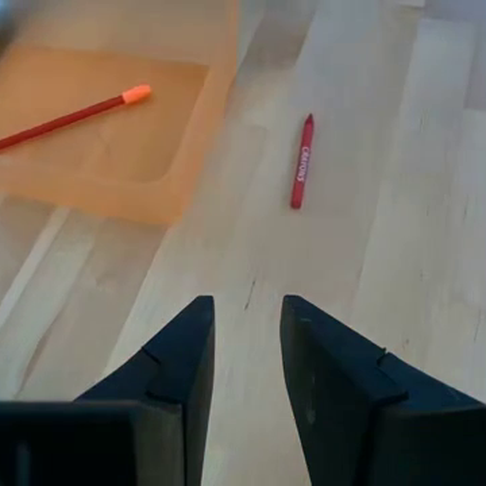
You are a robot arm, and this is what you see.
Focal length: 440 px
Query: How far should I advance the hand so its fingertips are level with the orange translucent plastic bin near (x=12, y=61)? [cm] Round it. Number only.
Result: 37
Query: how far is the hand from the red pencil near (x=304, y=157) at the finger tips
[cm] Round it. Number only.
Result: 25
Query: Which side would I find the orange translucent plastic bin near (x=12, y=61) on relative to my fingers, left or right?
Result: left
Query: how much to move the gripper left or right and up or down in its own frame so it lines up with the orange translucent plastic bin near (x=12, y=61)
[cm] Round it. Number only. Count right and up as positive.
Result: (-20, 8)
